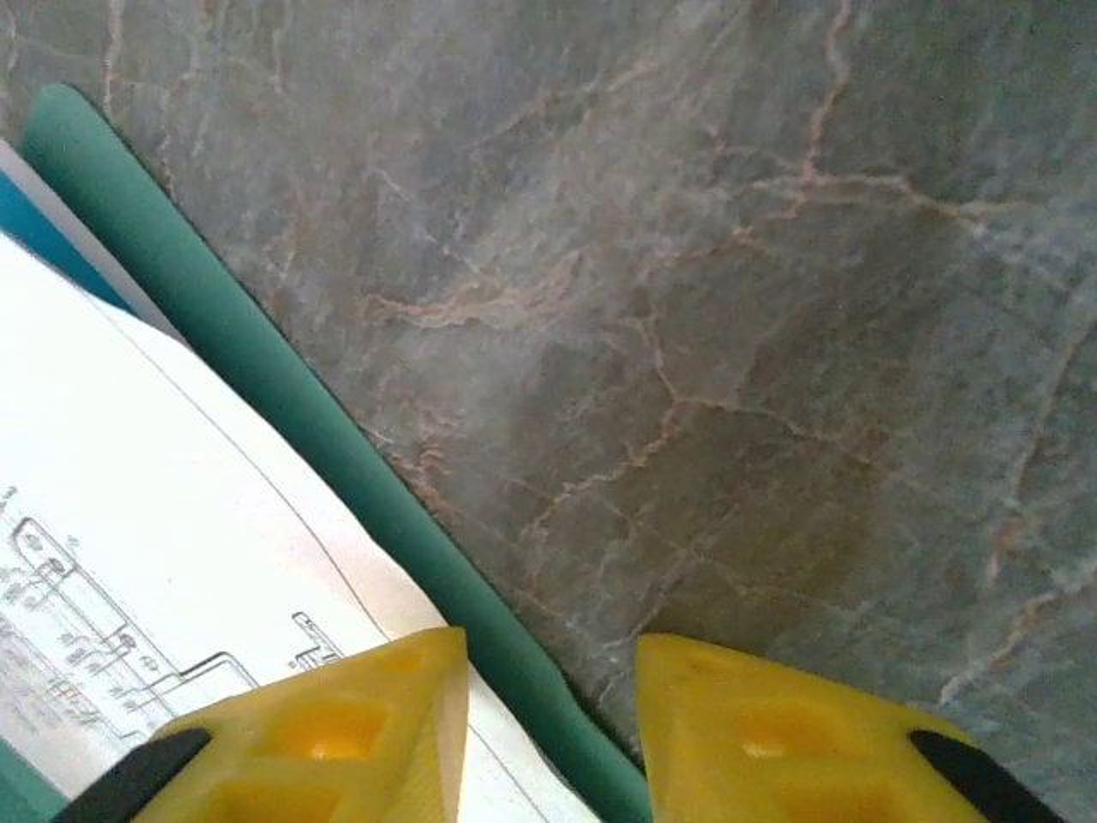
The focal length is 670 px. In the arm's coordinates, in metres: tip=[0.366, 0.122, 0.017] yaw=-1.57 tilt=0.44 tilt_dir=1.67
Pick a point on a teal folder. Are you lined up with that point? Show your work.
Teal folder: at (71, 144)
Where the gripper would land: (565, 646)
Gap right in the image ≈ -0.073 m
Gap up in the image ≈ 0.064 m
Image right, in the arm's axes = (cos(yaw), sin(yaw)) = (cos(-1.57), sin(-1.57)) = (0.001, -1.000)
Image up, in the arm's axes = (-sin(yaw), cos(yaw)) = (1.000, 0.001)
Move = gap right × image right + gap up × image up = -0.073 × (0.001, -1.000) + 0.064 × (1.000, 0.001) = (0.064, 0.073) m
New position = tip + move = (0.366, 0.122) + (0.064, 0.073) = (0.430, 0.195) m
Length of the move = √(0.064² + 0.073²) = 0.097 m
Lined up (within 0.02 m)? 0.097 ≥ 0.02, so no
